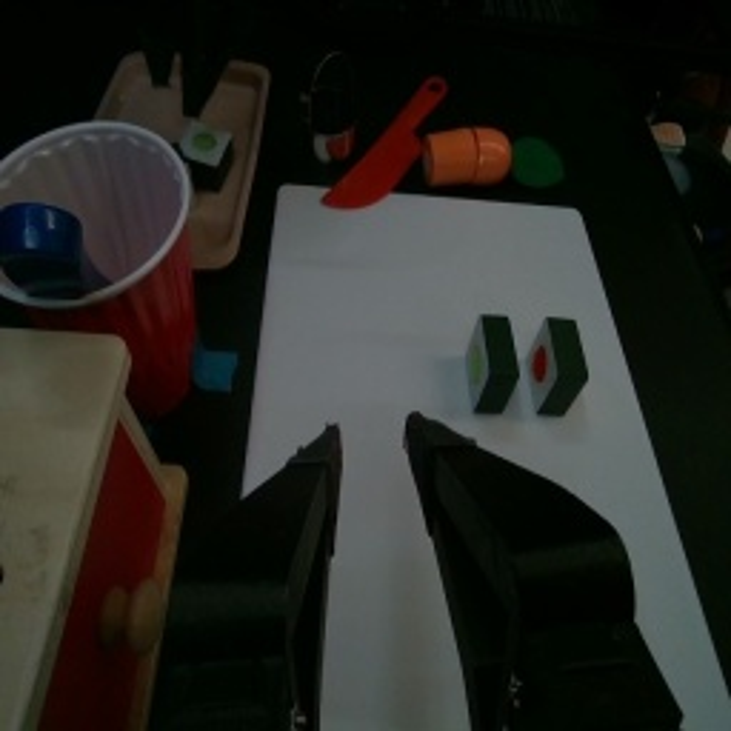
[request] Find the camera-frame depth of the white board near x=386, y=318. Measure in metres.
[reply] 0.301
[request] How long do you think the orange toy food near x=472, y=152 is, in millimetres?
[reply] 74
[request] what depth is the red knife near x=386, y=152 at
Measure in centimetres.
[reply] 37.7
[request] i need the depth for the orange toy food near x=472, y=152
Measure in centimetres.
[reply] 34.7
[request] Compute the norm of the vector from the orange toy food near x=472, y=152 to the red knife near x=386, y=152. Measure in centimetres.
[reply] 7.4
